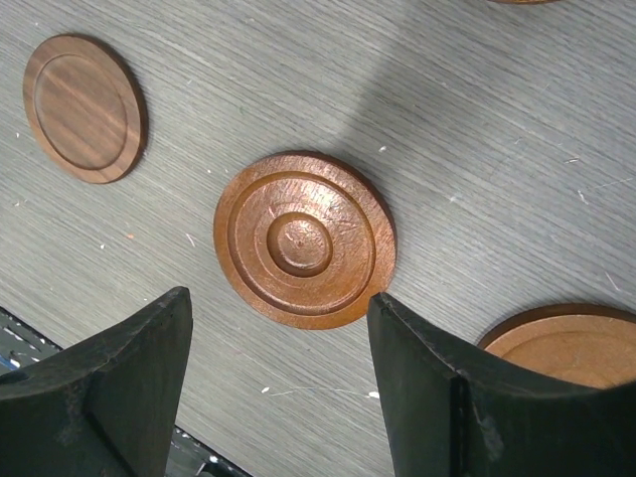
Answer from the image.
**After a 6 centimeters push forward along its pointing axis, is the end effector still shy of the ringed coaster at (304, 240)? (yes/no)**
yes

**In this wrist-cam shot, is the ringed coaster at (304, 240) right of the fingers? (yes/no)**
yes

